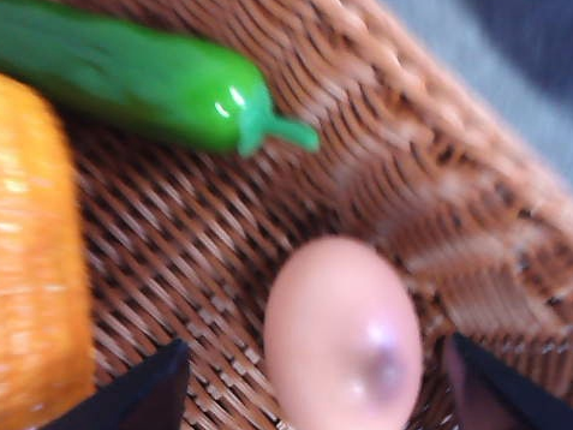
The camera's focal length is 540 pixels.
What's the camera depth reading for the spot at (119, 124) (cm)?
16.5 cm
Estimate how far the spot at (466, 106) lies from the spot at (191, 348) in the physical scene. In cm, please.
11.5 cm
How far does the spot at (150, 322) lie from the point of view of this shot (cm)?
18.1 cm
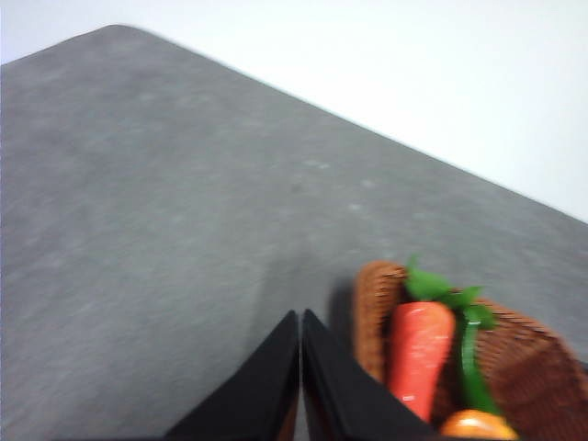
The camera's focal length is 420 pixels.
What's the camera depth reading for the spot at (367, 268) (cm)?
32.2 cm
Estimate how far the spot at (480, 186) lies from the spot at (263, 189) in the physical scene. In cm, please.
45.7 cm
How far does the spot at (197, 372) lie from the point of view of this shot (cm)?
27.8 cm
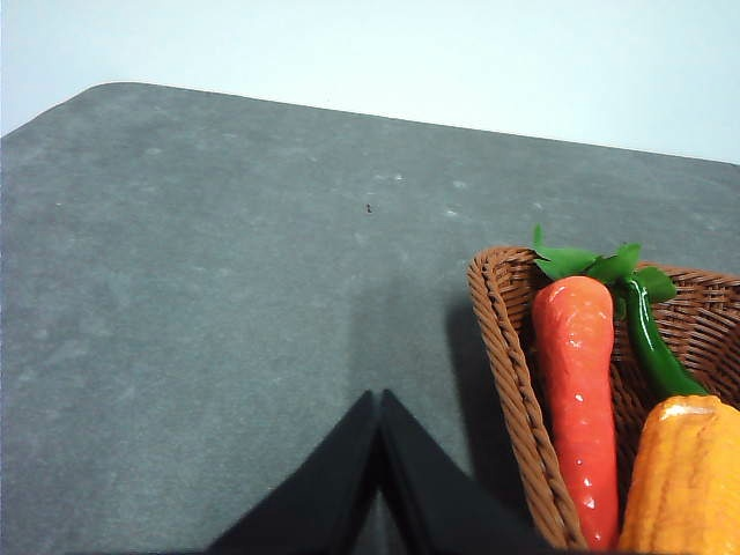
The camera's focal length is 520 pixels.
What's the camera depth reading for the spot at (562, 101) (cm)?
71.8 cm
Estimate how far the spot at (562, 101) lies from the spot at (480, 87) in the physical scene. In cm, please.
11.6 cm
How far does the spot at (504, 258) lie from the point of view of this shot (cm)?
30.4 cm
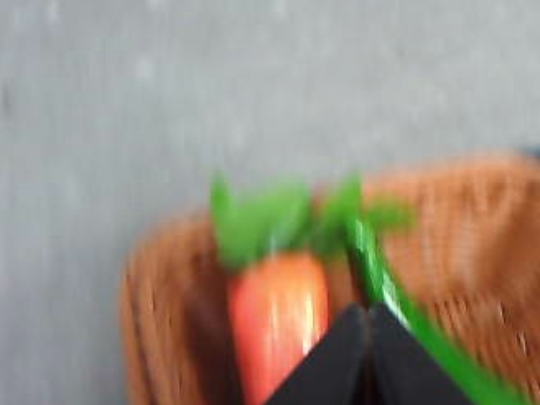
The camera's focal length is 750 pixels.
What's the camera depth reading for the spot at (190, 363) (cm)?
29.6 cm
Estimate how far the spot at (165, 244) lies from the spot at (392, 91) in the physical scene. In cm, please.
21.0 cm
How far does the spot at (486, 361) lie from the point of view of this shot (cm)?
33.1 cm
